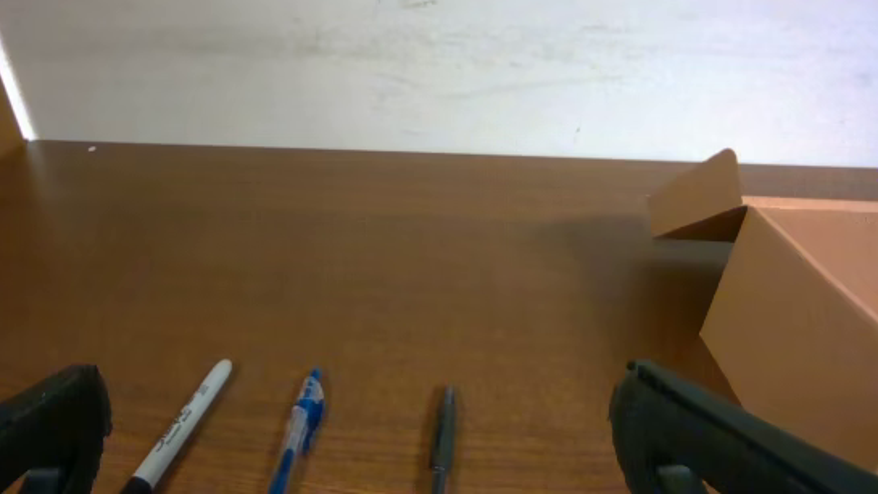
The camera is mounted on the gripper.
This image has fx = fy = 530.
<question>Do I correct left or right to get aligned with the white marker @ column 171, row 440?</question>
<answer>left</answer>
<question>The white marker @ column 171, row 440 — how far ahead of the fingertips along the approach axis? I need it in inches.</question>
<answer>roughly 4.8 in</answer>
